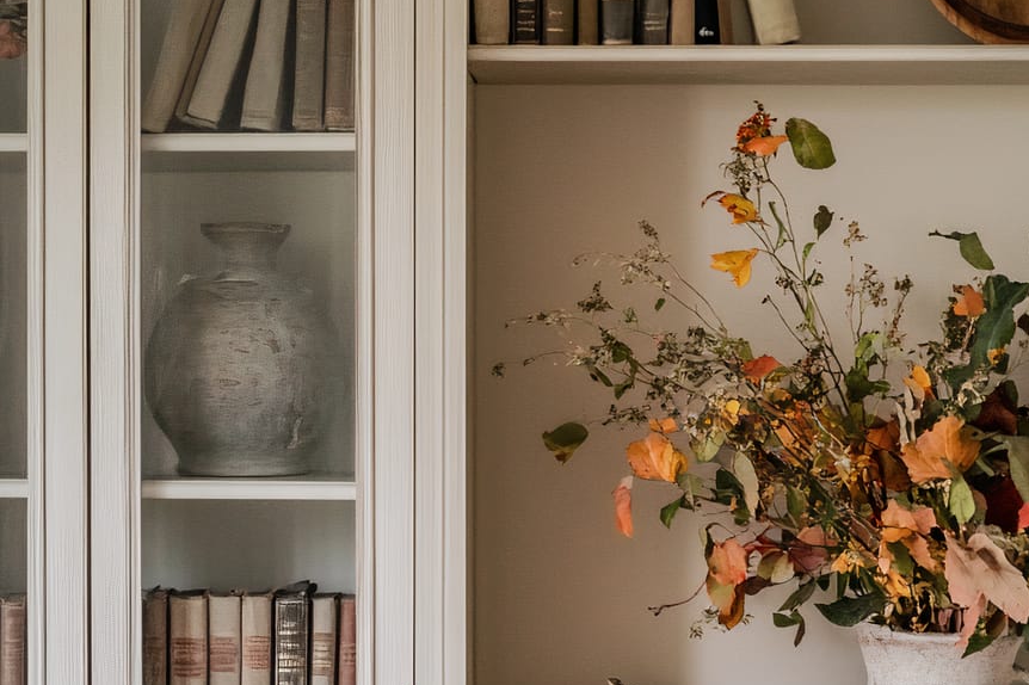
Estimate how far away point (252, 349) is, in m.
1.609
